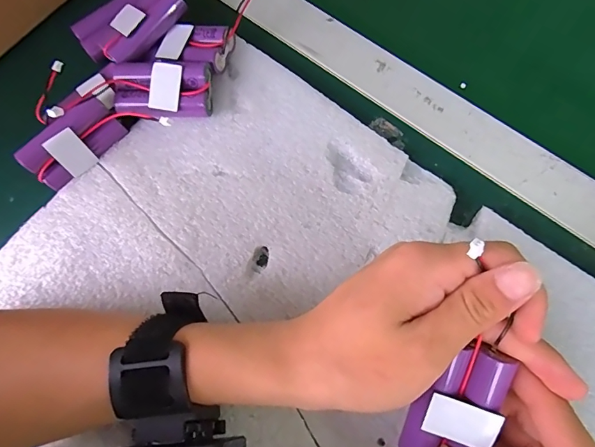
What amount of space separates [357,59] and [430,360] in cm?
23.3

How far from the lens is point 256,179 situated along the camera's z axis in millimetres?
276

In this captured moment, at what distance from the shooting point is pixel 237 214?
10.61 inches

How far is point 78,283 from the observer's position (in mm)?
266

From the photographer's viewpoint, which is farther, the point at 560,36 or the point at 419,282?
the point at 560,36

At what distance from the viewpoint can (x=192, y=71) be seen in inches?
10.90

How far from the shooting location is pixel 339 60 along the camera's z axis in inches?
12.18

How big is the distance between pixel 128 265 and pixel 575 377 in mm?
248

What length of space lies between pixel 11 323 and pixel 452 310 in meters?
0.218

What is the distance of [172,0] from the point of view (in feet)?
0.953

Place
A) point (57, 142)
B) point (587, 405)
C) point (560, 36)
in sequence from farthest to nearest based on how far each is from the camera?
1. point (560, 36)
2. point (57, 142)
3. point (587, 405)

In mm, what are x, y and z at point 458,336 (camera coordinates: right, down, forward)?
(65, 46, 164)

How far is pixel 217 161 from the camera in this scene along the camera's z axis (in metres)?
0.282

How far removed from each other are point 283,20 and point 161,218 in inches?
7.51

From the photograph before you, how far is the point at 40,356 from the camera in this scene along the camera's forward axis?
0.198 m

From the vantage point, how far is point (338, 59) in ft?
1.018

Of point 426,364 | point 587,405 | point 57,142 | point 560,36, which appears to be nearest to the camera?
point 426,364

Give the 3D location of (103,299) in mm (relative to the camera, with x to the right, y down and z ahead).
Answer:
(-125, 49, 261)

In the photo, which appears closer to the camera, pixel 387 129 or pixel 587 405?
pixel 587 405

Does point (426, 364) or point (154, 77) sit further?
point (154, 77)

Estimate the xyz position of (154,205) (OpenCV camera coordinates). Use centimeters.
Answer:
(-9.7, -1.2, 27.5)

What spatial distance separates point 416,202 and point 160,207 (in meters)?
0.170

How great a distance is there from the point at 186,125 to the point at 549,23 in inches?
29.28
